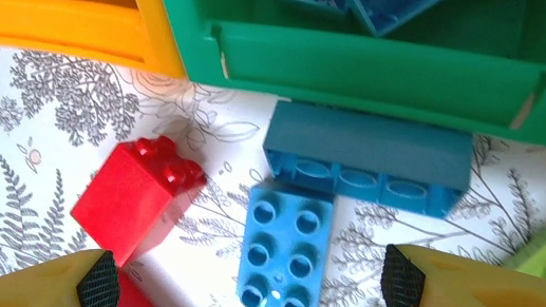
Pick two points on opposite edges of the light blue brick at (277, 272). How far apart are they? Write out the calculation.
Physical size ≈ 3.1 cm
Edge pixels: (238, 267), (321, 279)
Apparent size = √((321 − 238)² + (279 − 267)²) = 84 px
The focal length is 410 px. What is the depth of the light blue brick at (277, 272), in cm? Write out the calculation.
Depth = focal length × physical size ÷ apparent size = 410 × 3.1 ÷ 84 = 15.1 cm
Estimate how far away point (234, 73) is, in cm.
14.0
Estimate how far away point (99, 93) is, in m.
0.201
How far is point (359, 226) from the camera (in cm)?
16.2
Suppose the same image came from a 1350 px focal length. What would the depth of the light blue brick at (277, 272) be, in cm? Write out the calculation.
Depth = focal length × physical size ÷ apparent size = 1350 × 3.1 ÷ 84 = 49.8 cm
